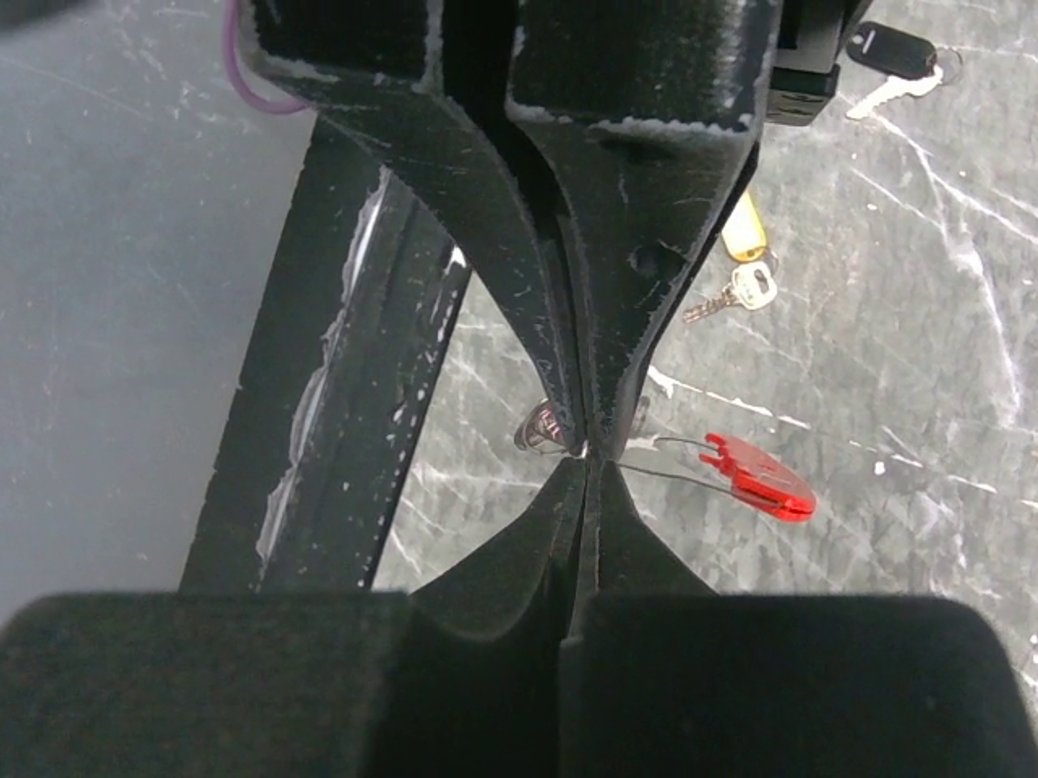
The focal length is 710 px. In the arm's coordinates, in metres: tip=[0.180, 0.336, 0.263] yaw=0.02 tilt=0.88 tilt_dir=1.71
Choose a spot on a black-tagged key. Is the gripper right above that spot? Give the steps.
Black-tagged key: at (887, 49)
Spot straight below the gripper: (669, 421)
Gap right in the picture ≈ 0.119 m
Gap up in the picture ≈ 0.202 m
Picture right, in the arm's axes = (cos(yaw), sin(yaw)) = (cos(0.02), sin(0.02)) = (1.000, 0.020)
Picture up, in the arm's axes = (-sin(yaw), cos(yaw)) = (-0.020, 1.000)
Move = gap right × picture right + gap up × picture up = 0.119 × (1.000, 0.020) + 0.202 × (-0.020, 1.000) = (0.115, 0.204) m
New position = tip + move = (0.180, 0.336) + (0.115, 0.204) = (0.295, 0.540) m
Length of the move = √(0.115² + 0.204²) = 0.234 m
Lined up (within 0.02 m)? 0.234 ≥ 0.02, so no
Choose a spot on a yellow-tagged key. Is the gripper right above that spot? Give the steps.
Yellow-tagged key: at (743, 234)
Spot straight below the gripper: (669, 421)
Gap right in the picture ≈ 0.041 m
Gap up in the picture ≈ 0.103 m
Picture right, in the arm's axes = (cos(yaw), sin(yaw)) = (cos(0.02), sin(0.02)) = (1.000, 0.020)
Picture up, in the arm's axes = (-sin(yaw), cos(yaw)) = (-0.020, 1.000)
Move = gap right × picture right + gap up × picture up = 0.041 × (1.000, 0.020) + 0.103 × (-0.020, 1.000) = (0.039, 0.104) m
New position = tip + move = (0.180, 0.336) + (0.039, 0.104) = (0.219, 0.440) m
Length of the move = √(0.039² + 0.104²) = 0.111 m
Lined up (within 0.02 m)? 0.111 ≥ 0.02, so no
